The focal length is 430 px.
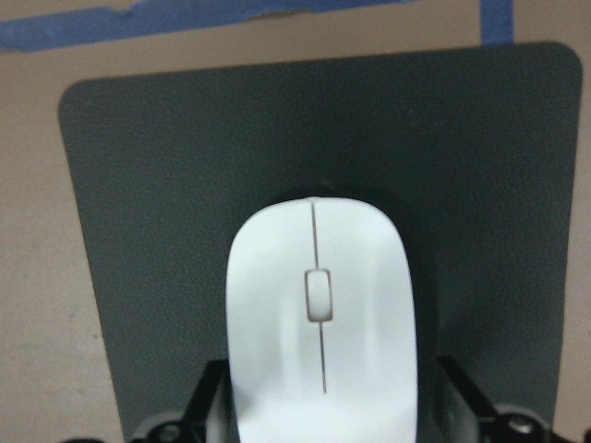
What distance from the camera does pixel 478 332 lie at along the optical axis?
6.14 inches

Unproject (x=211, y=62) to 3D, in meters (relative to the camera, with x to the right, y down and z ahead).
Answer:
(-0.027, -0.050, 0.135)

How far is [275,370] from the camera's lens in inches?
5.29

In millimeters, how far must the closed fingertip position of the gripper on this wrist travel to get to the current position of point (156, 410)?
68

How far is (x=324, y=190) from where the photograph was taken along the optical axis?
5.68 inches

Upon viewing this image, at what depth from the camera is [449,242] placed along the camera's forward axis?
0.148m

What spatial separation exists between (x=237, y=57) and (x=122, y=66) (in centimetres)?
3.7

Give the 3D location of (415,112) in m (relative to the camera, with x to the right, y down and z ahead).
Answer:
(0.038, -0.035, 0.137)

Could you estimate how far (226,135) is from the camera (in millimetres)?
140

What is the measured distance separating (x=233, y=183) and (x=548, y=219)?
107 mm

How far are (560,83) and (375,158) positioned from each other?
6.2cm

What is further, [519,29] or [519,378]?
[519,378]

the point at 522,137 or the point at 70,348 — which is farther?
the point at 70,348

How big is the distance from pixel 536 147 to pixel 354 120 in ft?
0.198

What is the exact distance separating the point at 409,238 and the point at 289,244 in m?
0.045

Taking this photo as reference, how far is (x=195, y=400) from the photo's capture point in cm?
12.3

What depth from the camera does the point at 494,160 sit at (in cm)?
14.1

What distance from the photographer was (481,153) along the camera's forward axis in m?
0.140

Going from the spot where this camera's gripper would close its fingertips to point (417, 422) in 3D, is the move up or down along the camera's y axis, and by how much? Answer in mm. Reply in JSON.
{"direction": "down", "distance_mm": 19}

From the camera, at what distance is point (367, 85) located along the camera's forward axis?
13.6 centimetres

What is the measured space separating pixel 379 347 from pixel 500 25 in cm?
10.6

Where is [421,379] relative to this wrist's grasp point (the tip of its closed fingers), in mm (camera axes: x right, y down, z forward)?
(35, 2, 1)

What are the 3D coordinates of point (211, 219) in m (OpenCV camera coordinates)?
(-0.029, -0.001, 0.147)

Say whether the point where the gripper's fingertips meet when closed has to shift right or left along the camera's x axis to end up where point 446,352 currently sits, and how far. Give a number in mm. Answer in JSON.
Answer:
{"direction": "right", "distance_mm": 43}

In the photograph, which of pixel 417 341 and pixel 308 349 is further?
pixel 417 341
